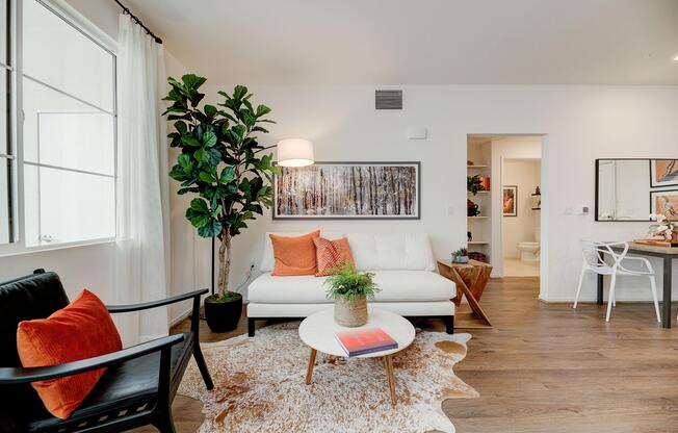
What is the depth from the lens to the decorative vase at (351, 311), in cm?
190.9
